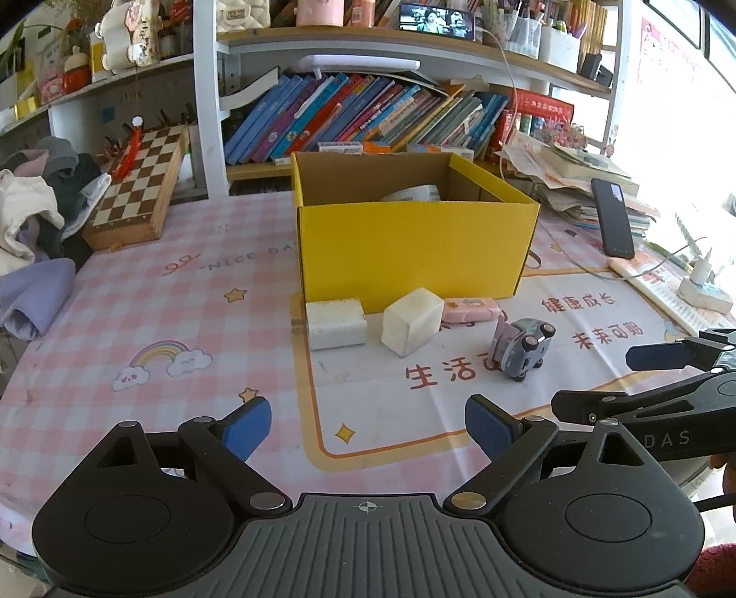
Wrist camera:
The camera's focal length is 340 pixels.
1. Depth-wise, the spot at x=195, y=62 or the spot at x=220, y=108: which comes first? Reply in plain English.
I'd say the spot at x=195, y=62.
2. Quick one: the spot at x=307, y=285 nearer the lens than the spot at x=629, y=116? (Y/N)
Y
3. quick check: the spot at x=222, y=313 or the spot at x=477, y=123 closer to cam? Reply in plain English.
the spot at x=222, y=313
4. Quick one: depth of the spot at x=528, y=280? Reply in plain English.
Estimated at 40.4 centimetres.
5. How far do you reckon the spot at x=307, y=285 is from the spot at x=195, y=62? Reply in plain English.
I get 49.3 centimetres.
